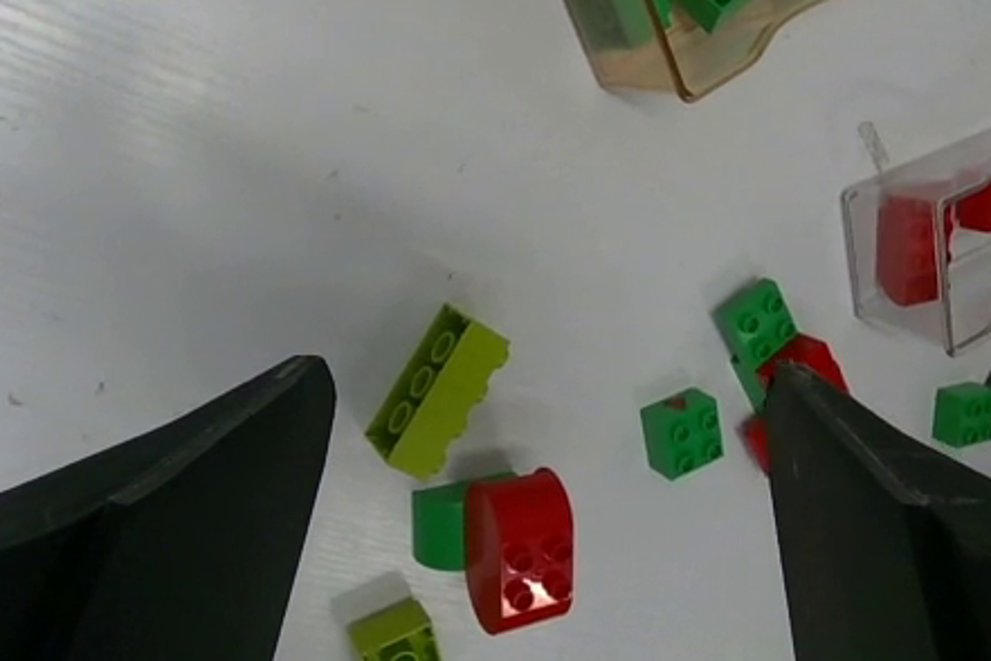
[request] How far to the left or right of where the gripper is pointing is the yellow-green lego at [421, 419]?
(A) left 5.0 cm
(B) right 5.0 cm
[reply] (A)
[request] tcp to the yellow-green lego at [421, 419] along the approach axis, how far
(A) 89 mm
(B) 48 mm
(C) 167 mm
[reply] (A)
